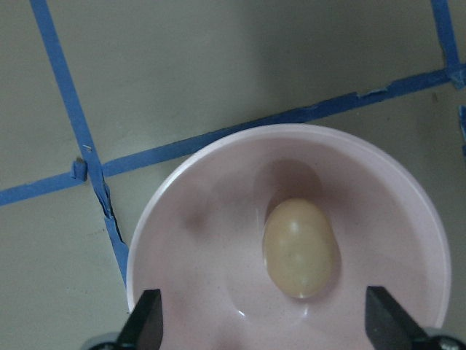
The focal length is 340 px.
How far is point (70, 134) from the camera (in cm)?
21.5
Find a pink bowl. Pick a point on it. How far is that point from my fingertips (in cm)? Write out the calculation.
Where the fingertips would meet: at (261, 297), depth: about 16.0 cm
Pink bowl: at (204, 240), depth: about 20.7 cm
Ahead = object depth - fingertip depth = 20.7 - 16.0 = 4.7 cm
Right of the fingertips: about -3.1 cm
Down from the fingertips: about -1.8 cm
Total distance = sqrt(ahead^2 + right^2 + down^2) = sqrt(4.7^2 + (-3.1)^2 + (-1.8)^2) = 5.9 cm
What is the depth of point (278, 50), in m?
0.206
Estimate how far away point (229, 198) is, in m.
0.207
